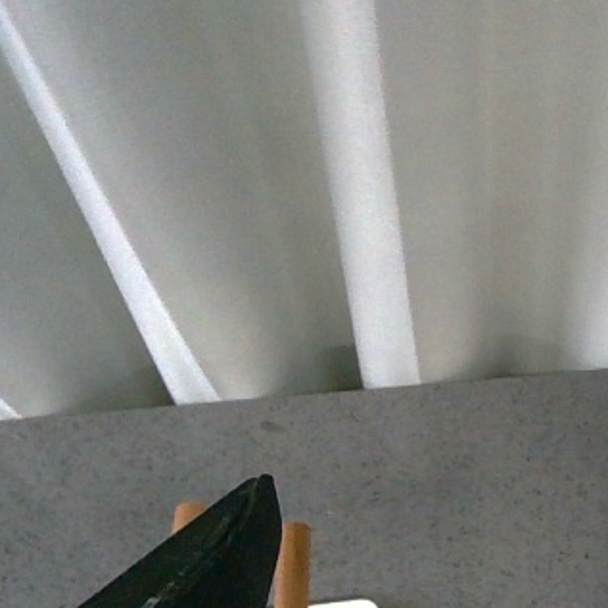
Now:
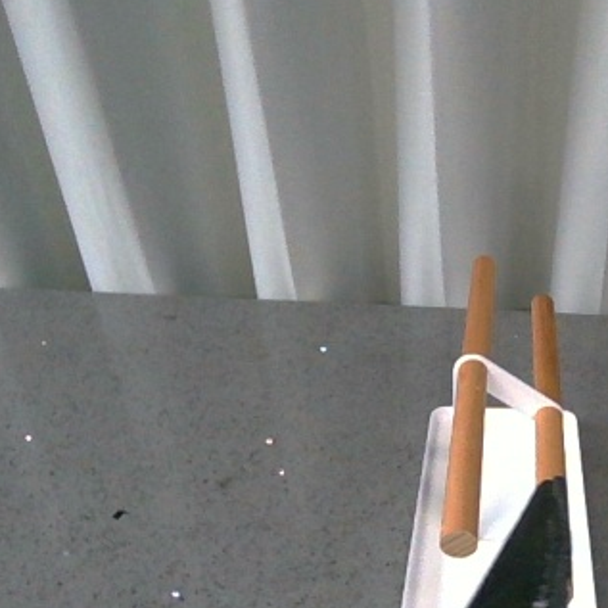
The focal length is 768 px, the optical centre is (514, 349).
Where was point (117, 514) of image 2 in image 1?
out of view
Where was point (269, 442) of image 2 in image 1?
out of view
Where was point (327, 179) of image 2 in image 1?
[6, 282]
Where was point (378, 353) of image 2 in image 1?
[128, 511]
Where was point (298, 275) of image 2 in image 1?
[10, 397]
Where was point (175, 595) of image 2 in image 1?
out of view
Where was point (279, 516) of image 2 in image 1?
out of view
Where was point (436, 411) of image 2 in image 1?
out of view
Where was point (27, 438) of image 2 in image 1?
out of view
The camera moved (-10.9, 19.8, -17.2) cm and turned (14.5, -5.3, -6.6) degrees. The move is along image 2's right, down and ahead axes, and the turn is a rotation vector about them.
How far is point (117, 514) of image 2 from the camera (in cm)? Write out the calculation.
Same point in image 1: out of view, so can't triangulate
Depth by eye: about 47.7 cm
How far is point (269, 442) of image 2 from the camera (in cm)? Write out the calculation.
Same point in image 1: out of view, so can't triangulate
Depth by eye: about 54.5 cm
